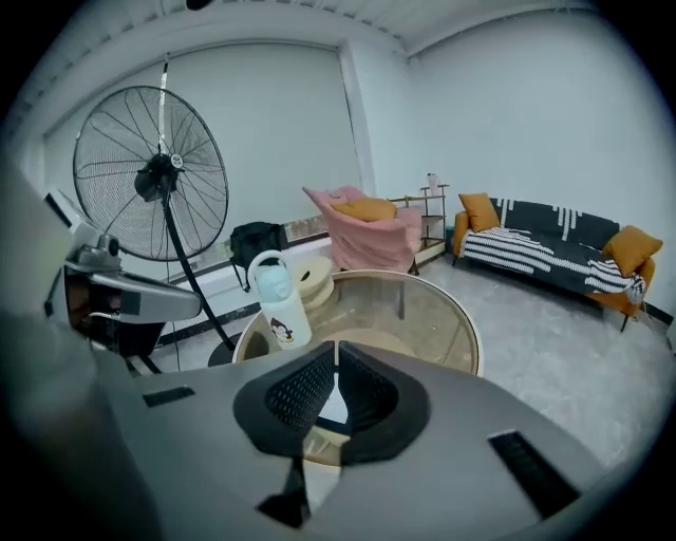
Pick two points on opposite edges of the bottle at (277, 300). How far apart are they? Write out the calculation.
True span: about 7.4 cm
Opposite edges: (261, 306), (298, 293)
Span in pixels = sqrt((298 - 261)^2 + (306 - 293)^2) = 39 px
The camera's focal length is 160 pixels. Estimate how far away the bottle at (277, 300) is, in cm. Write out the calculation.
Depth = focal length * true span / span in pixels = 160 * 7.4 / 39 = 30.4 cm
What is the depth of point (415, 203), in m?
1.674
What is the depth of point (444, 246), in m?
1.605
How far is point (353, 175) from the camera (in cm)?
145.1
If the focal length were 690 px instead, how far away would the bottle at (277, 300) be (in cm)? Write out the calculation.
Depth = focal length * true span / span in pixels = 690 * 7.4 / 39 = 130.9 cm
